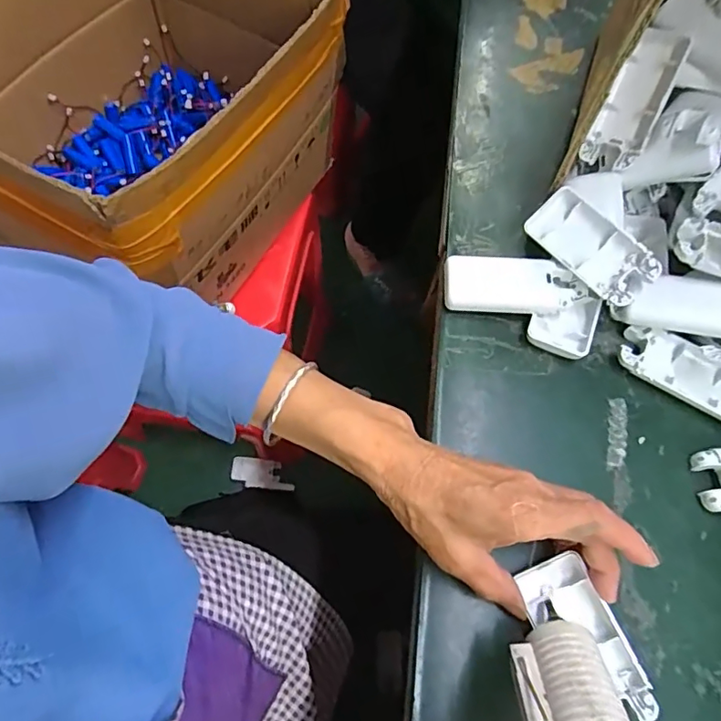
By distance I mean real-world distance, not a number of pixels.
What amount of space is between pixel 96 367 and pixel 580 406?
0.313 meters

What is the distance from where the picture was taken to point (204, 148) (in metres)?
0.416

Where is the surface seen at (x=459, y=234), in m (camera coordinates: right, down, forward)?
(0.079, -0.101, 0.418)

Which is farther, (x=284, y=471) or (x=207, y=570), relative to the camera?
(x=284, y=471)

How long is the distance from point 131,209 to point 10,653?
302mm

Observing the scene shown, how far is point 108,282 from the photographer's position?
0.963ft

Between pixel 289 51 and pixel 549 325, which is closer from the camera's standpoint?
pixel 549 325

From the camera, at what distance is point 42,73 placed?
23.14 inches

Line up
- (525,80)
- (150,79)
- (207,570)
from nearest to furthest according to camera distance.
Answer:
1. (207,570)
2. (525,80)
3. (150,79)

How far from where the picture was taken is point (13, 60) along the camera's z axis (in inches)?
21.71

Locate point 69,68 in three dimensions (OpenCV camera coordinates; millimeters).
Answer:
(-341, -342, 615)

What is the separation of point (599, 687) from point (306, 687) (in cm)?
29.4

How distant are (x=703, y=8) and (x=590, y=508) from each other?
0.341 metres

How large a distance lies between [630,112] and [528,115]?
112 millimetres

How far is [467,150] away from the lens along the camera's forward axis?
44.9 cm

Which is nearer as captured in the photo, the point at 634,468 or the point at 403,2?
the point at 634,468

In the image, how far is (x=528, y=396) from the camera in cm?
37.4

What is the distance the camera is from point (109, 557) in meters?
0.324

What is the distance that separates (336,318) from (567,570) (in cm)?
96.1

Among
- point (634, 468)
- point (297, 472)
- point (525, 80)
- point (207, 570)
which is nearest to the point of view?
point (634, 468)

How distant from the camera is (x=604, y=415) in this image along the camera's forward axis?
37.5 centimetres

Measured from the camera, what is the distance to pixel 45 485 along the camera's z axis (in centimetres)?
24.0

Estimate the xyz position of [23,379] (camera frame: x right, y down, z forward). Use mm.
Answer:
(-136, 8, 211)
